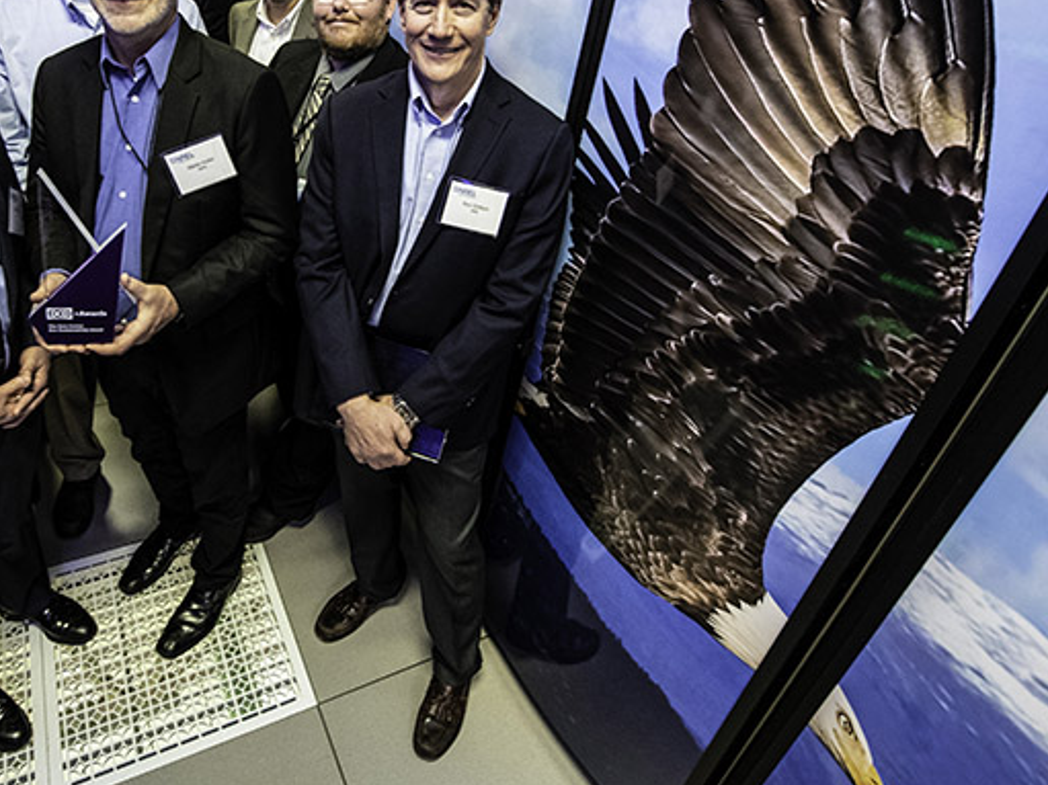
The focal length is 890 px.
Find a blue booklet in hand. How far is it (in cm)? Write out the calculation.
Pixel: (398, 376)
Opposite edges: (386, 339), (435, 462)
Span in the image = sqrt((435 - 386)**2 + (462 - 339)**2) = 132 px
Actual span ~ 19.7 cm
Distance from the camera = focal length * actual span / span in the image = 890 * 19.7 / 132 = 132.8 cm
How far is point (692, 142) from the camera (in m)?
1.03
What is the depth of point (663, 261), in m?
1.09
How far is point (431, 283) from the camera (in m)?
1.22
